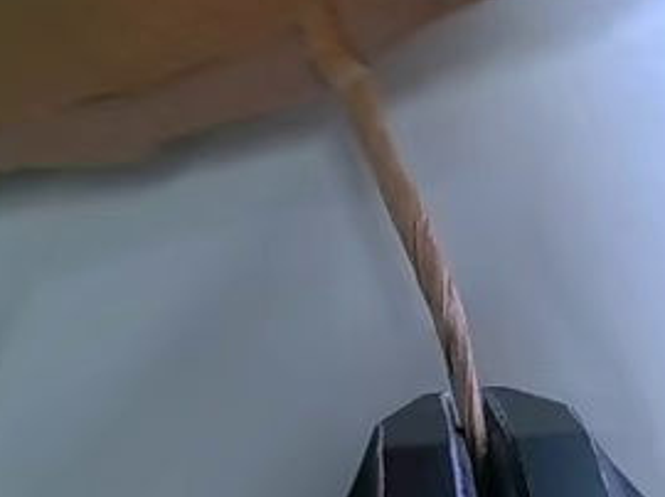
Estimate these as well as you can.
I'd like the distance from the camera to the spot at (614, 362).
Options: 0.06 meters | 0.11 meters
0.11 meters
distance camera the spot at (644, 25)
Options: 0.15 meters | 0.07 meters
0.15 meters
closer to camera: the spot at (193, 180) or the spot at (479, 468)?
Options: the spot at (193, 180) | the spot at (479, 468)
the spot at (479, 468)
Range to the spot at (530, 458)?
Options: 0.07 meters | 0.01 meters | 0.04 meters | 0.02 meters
0.07 meters
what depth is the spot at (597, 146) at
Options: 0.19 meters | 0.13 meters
0.13 meters
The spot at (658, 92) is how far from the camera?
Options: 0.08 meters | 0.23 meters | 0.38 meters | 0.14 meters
0.14 meters
